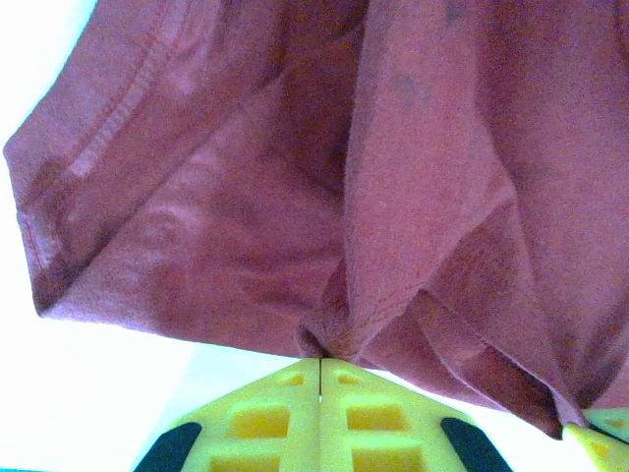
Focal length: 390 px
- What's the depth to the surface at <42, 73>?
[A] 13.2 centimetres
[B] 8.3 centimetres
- [A] 13.2 centimetres
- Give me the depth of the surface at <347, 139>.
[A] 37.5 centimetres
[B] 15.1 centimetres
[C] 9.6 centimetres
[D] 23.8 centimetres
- [B] 15.1 centimetres
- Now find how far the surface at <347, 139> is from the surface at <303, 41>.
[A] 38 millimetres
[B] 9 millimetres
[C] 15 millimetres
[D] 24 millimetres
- [A] 38 millimetres
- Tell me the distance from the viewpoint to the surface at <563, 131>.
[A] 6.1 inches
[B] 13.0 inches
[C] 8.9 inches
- [A] 6.1 inches
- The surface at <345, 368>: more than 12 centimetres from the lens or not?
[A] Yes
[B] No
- [B] No
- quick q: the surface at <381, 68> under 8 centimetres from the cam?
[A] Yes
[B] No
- [B] No
